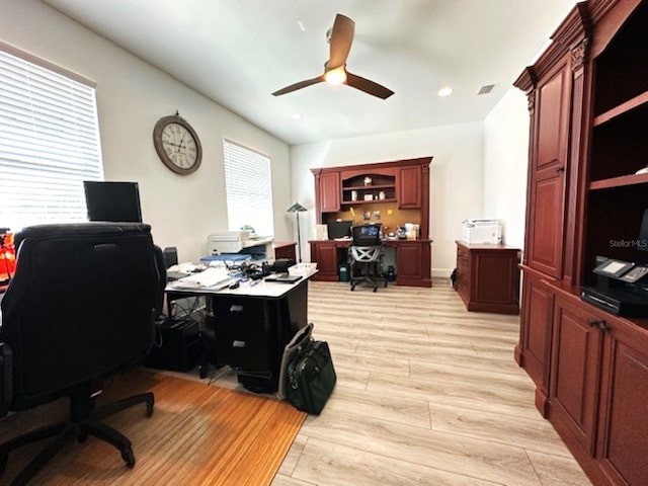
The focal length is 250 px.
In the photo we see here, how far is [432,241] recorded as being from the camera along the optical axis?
4473mm

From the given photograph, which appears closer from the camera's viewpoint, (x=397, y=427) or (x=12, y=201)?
(x=397, y=427)

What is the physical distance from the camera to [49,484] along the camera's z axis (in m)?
1.18

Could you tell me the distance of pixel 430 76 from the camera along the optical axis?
115 inches

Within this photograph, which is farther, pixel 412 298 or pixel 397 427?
pixel 412 298

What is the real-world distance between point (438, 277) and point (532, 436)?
3.70m

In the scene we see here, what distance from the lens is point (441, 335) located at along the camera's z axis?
8.43ft

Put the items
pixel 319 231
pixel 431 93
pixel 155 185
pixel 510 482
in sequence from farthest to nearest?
pixel 319 231, pixel 431 93, pixel 155 185, pixel 510 482

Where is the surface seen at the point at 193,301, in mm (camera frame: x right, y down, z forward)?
(-1601, 717, 3105)

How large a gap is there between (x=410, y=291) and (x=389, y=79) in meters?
3.01

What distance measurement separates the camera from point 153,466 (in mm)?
1273

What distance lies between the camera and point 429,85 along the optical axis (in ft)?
10.3

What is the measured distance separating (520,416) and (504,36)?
3.04 metres

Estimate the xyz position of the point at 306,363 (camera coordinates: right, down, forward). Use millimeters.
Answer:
(-114, 782, 1630)

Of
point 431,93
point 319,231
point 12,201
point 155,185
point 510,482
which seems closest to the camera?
point 510,482

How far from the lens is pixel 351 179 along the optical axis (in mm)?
5133

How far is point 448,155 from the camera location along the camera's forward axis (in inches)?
184

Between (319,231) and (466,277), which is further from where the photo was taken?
(319,231)

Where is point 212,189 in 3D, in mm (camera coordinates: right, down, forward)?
(-1522, -723, 3434)

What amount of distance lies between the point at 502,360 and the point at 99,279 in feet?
9.13

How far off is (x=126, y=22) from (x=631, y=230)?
12.2 ft

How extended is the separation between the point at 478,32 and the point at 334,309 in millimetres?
3233

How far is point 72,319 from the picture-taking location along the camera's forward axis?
107 centimetres
